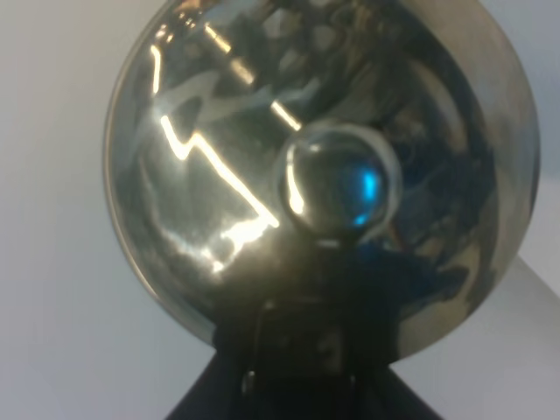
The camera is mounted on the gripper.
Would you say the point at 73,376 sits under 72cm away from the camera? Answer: Yep.
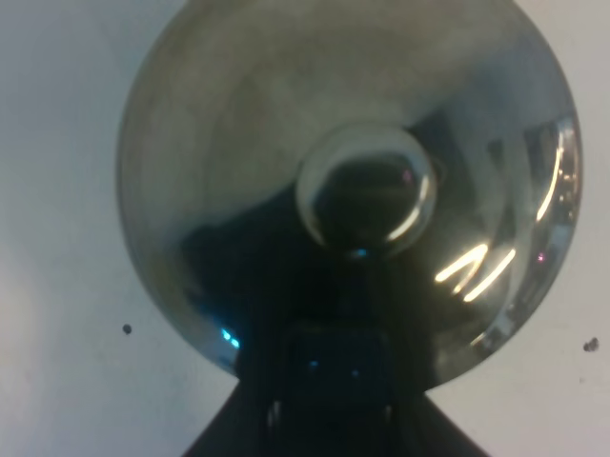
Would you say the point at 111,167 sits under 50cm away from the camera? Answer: Yep.
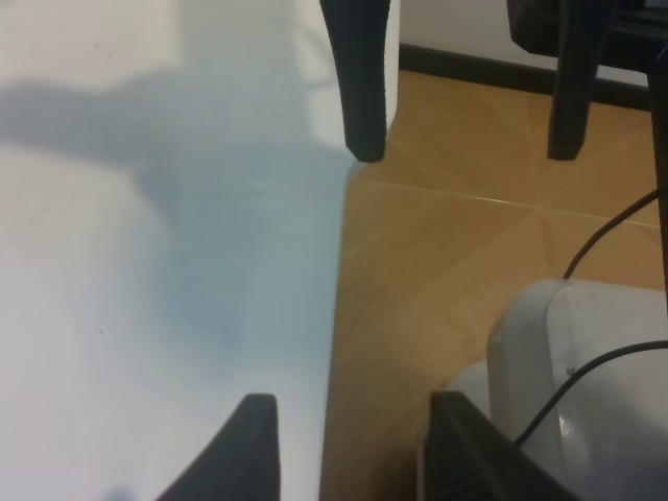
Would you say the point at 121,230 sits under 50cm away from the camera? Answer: Yep.
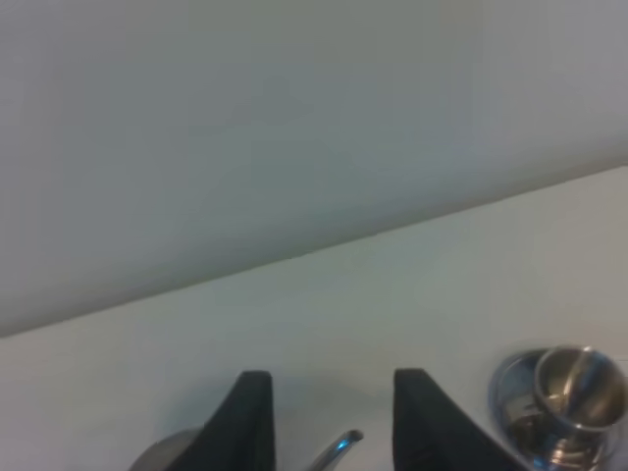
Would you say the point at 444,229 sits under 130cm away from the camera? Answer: Yep.
